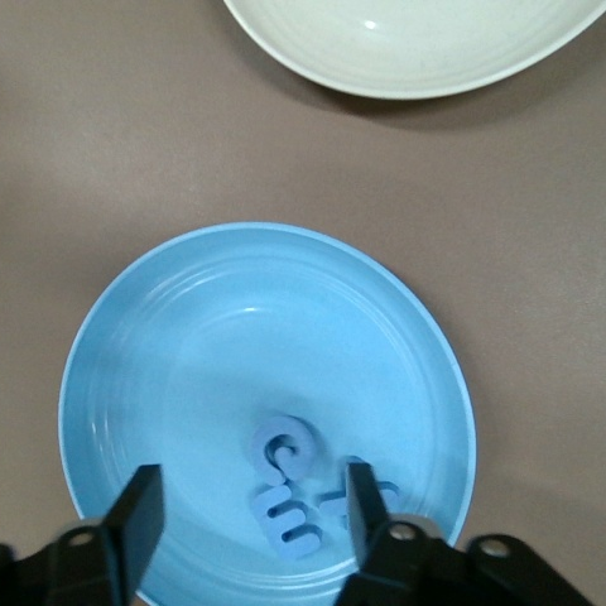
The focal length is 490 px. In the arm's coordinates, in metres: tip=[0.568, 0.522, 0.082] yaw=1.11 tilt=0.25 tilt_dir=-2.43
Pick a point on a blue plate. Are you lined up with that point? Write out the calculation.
Blue plate: at (134, 366)
Spot straight below the gripper: (296, 428)
Error right in the image ≈ -0.083 m
Error up in the image ≈ 0.027 m
Image right, in the arm's axes = (cos(yaw), sin(yaw)) = (cos(1.11), sin(1.11)) = (0.445, 0.896)
Image up, in the arm's axes = (-sin(yaw), cos(yaw)) = (-0.896, 0.445)
Move = error right · image right + error up · image up = -0.083 · (0.445, 0.896) + 0.027 · (-0.896, 0.445) = (-0.061, -0.062) m
New position = tip + move = (0.568, 0.522) + (-0.061, -0.062) = (0.507, 0.460) m
Length of the move = √((-0.061)² + (-0.062)²) = 0.087 m
Lined up (within 0.02 m)? 0.087 ≥ 0.02, so no
